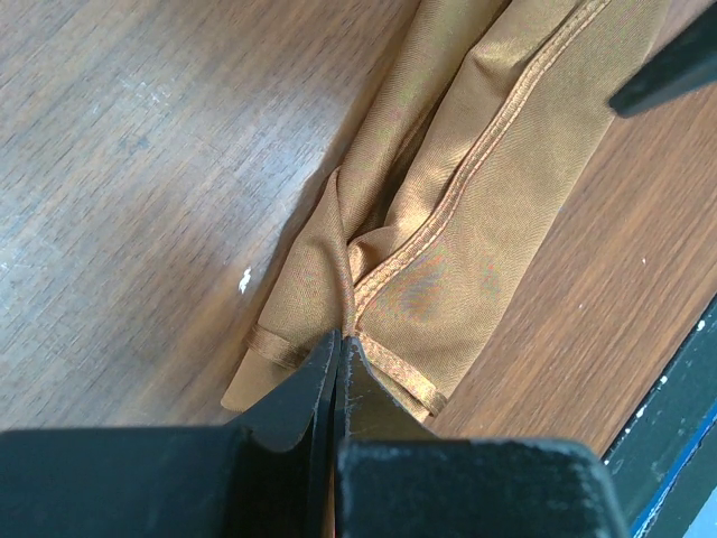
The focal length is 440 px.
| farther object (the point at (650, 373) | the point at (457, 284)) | the point at (650, 373) |
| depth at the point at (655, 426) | 0.26 m |
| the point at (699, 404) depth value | 0.28 m |
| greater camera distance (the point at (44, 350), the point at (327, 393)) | the point at (44, 350) |
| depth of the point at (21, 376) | 0.13 m |
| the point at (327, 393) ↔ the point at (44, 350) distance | 0.10 m |
